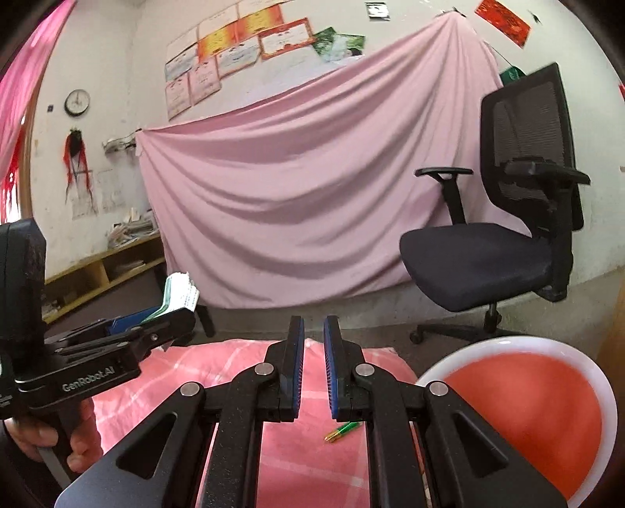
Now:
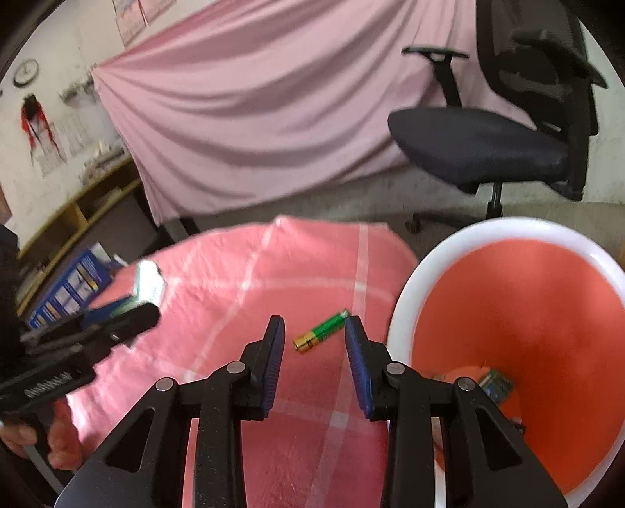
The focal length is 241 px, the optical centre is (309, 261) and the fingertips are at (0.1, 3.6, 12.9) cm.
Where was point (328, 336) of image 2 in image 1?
[348, 432]
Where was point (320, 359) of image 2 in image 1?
[342, 447]
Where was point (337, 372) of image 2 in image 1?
[355, 455]
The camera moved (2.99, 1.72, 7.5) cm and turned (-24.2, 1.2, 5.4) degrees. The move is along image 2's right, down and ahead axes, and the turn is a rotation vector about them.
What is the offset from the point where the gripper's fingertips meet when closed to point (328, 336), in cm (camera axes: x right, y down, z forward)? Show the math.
In image 1: (348, 432)
Lens distortion: too large to triangulate
Estimated depth ≈ 15.3 cm
Right of the camera ≈ 1.2 cm
Down from the camera ≈ 5.0 cm
From the fingertips = (right, down, depth) - fingertips = (1.2, 5.0, 15.3) - (0.1, 3.6, 12.9) = (1.1, 1.4, 2.4) cm
Would closing now pinch that exact spot? no
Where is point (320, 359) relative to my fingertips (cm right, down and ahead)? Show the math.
In image 1: (342, 447)
Lens distortion: too large to triangulate
Estimated depth ≈ 14.0 cm
Right of the camera ≈ 0.6 cm
Down from the camera ≈ 6.1 cm
From the fingertips = (right, down, depth) - fingertips = (0.6, 6.1, 14.0) - (0.1, 3.6, 12.9) = (0.5, 2.5, 1.1) cm
Would closing now pinch that exact spot? no
